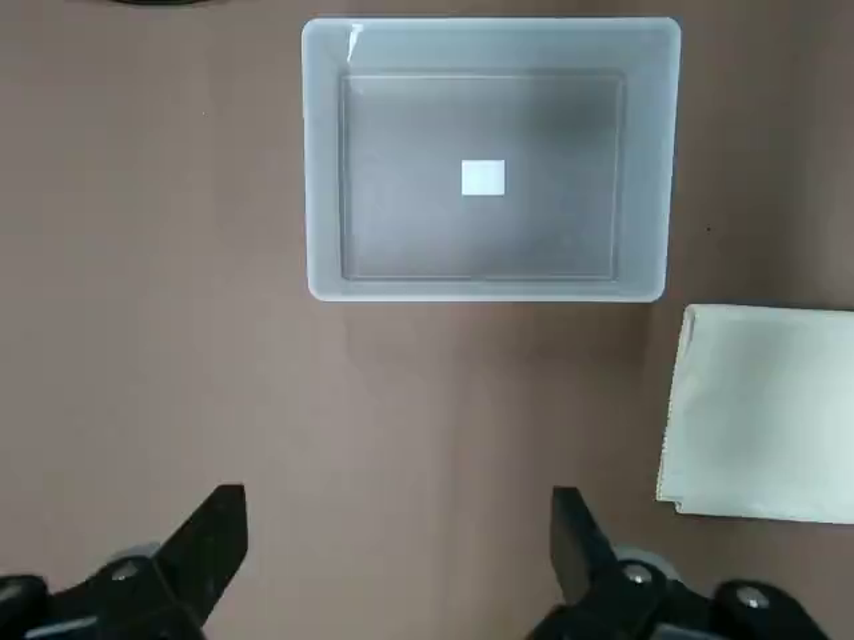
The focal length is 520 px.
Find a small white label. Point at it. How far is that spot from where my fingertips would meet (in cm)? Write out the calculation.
Where the fingertips would meet: pixel (401, 495), depth ~ 15.6 cm
Small white label: pixel (482, 174), depth ~ 55.4 cm
Ahead = object depth - fingertip depth = 55.4 - 15.6 = 39.8 cm
Right of the fingertips ~ 6.5 cm
Down from the fingertips ~ -21.5 cm
Straight-line distance = sqrt(ahead**2 + right**2 + down**2) = sqrt(39.8**2 + 6.5**2 + (-21.5)**2) = 45.7 cm
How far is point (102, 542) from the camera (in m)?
0.618
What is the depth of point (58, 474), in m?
0.606
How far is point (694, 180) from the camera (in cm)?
54.9
